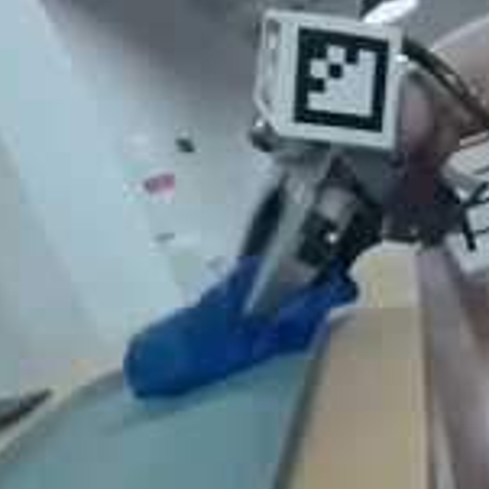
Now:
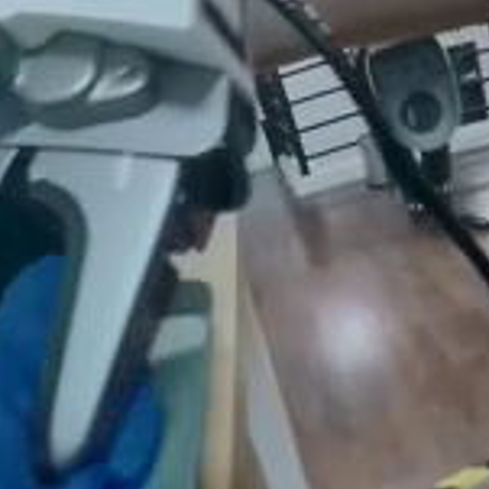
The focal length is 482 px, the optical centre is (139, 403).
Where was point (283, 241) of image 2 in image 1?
[449, 317]
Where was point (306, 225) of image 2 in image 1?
[472, 300]
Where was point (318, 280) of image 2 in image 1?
[484, 354]
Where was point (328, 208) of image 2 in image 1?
out of view
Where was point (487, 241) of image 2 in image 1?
out of view
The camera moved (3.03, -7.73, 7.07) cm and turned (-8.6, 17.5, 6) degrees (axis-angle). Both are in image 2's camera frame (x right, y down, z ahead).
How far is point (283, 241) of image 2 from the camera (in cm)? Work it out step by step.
Same point in image 1: (449, 317)
Lens distortion: too large to triangulate
Depth ≈ 233.4 cm
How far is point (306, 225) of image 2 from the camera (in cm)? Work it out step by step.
Same point in image 1: (472, 300)
Lens distortion: too large to triangulate
Depth ≈ 242.0 cm
